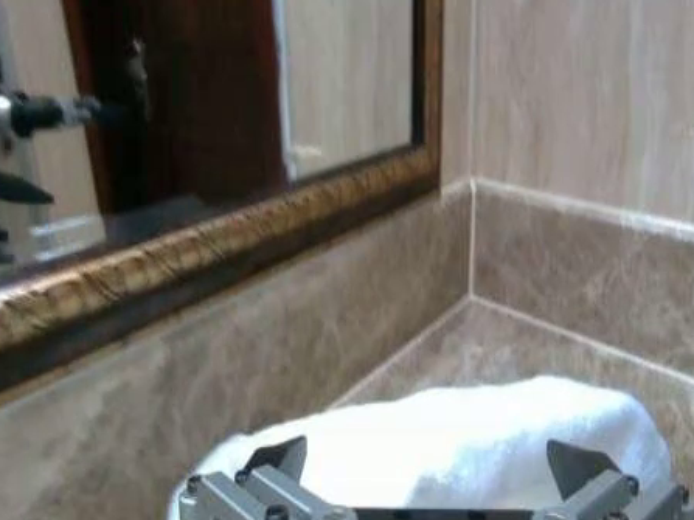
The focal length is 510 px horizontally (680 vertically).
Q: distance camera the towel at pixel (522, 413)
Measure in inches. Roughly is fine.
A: approx. 10 inches
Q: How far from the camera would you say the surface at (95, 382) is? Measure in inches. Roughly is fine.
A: approx. 13 inches
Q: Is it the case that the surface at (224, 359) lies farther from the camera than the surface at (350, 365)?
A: no
